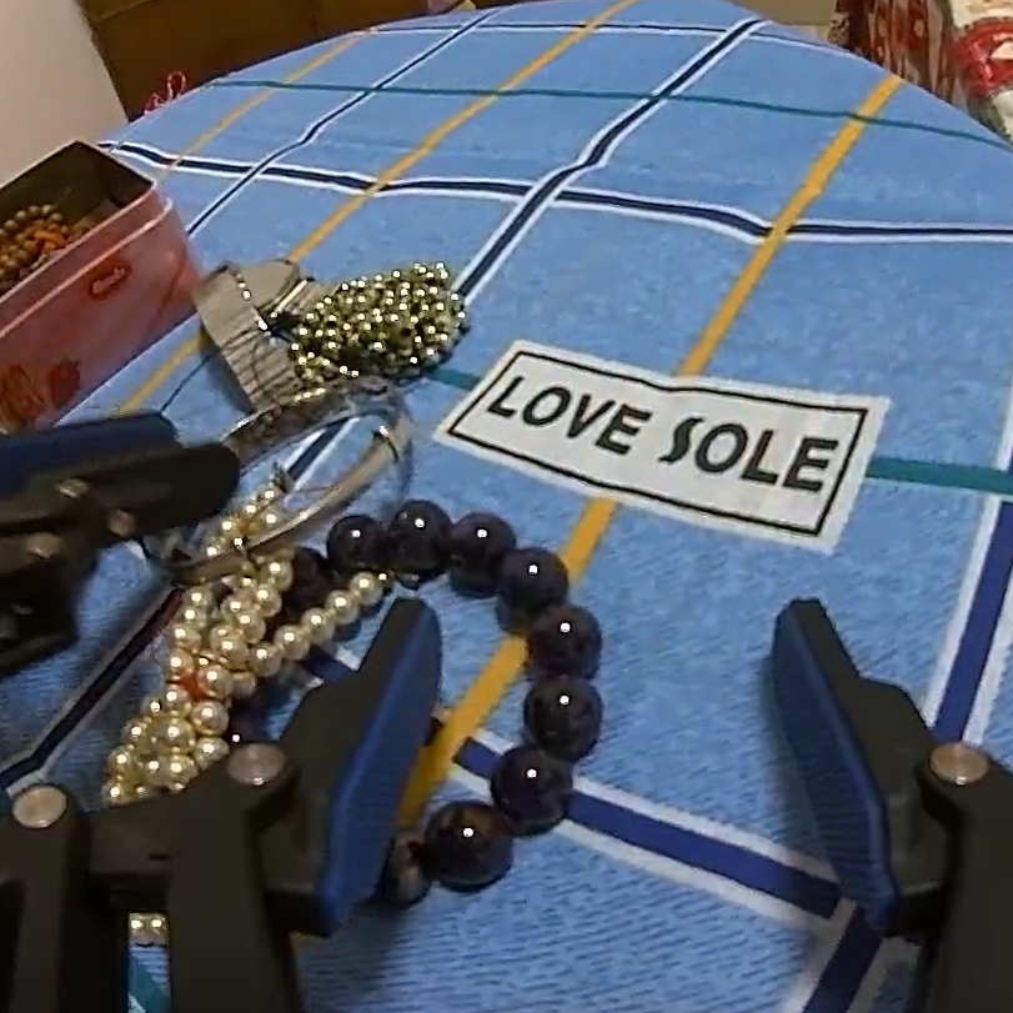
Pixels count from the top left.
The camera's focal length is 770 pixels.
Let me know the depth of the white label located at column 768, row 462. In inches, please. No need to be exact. Depth: 6 in.
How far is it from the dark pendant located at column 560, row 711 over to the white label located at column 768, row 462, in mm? Roughly 66 mm in a straight line.
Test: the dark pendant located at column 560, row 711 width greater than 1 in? No
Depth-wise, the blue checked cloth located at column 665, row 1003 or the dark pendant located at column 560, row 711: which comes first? the blue checked cloth
